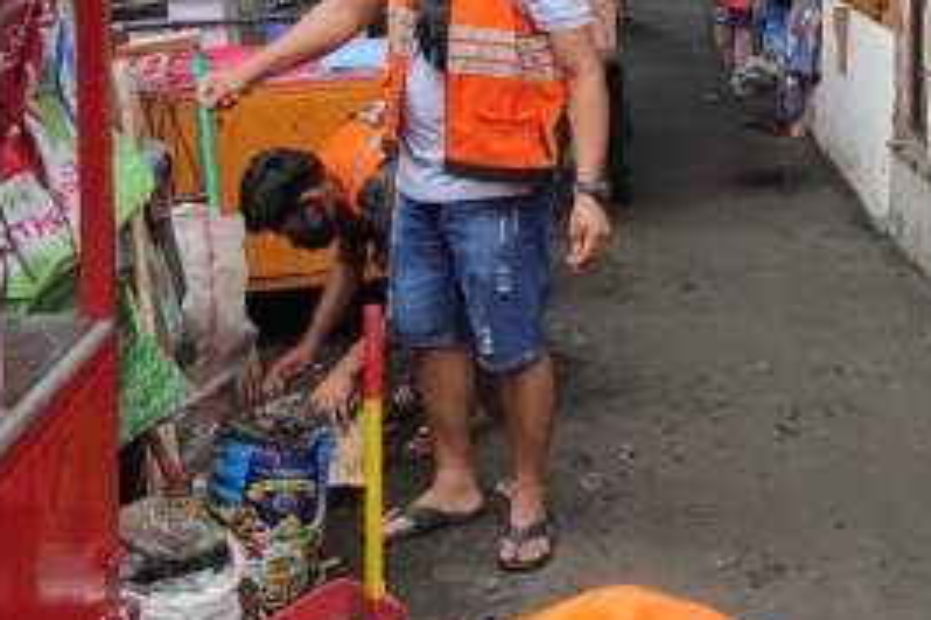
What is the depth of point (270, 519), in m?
4.027
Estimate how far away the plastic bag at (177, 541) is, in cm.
338.7
